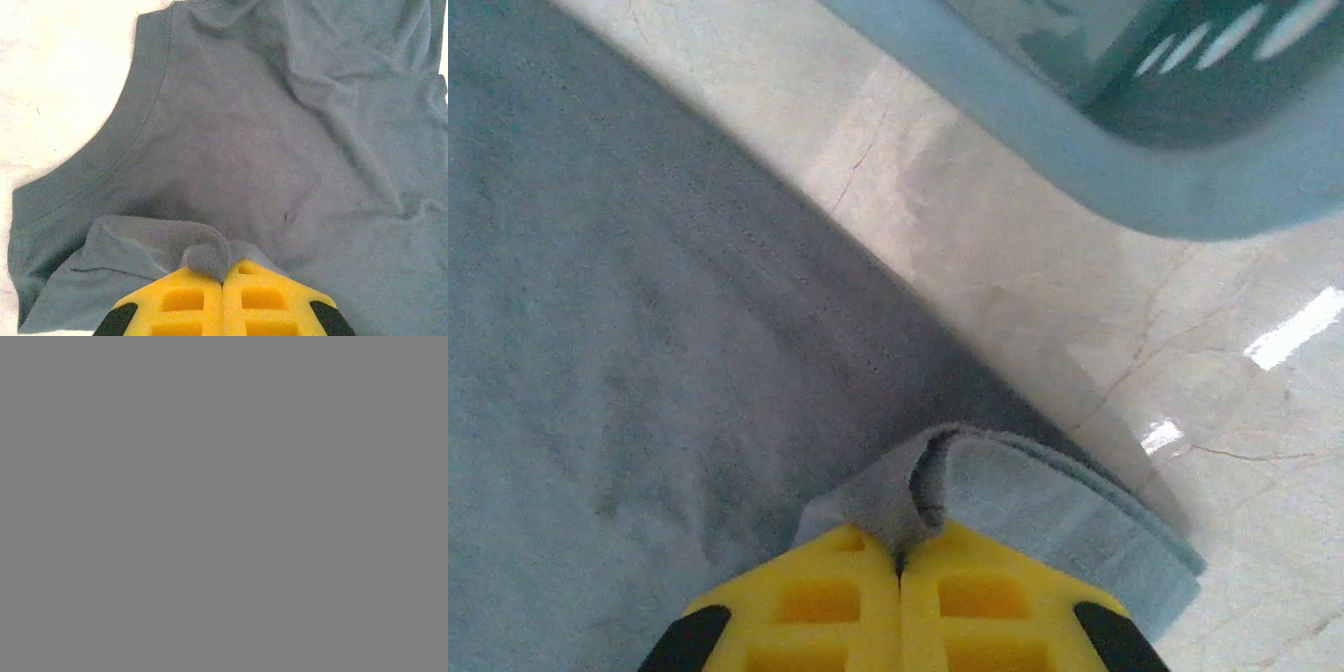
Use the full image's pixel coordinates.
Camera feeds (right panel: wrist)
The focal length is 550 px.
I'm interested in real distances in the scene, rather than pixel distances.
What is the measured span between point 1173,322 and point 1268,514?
0.06 metres

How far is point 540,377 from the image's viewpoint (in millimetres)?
175

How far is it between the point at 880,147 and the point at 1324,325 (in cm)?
10.9

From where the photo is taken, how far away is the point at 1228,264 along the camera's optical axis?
0.404 feet

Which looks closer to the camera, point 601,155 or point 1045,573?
point 1045,573

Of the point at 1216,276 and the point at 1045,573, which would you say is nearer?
the point at 1045,573

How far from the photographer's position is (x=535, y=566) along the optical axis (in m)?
0.20

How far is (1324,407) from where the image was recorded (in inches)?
5.11

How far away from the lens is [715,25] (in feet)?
0.42

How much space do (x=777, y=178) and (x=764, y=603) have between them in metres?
0.10

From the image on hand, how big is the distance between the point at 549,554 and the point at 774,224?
0.16m

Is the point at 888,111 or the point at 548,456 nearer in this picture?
the point at 888,111

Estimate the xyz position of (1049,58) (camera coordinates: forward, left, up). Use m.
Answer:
(0.116, -0.034, 0.060)

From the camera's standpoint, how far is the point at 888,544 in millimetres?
79

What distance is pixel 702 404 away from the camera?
16.6cm

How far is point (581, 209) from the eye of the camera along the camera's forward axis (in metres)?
0.15

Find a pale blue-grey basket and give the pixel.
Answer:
(1107, 142)

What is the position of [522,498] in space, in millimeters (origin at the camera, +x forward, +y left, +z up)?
(194, 131, -57)
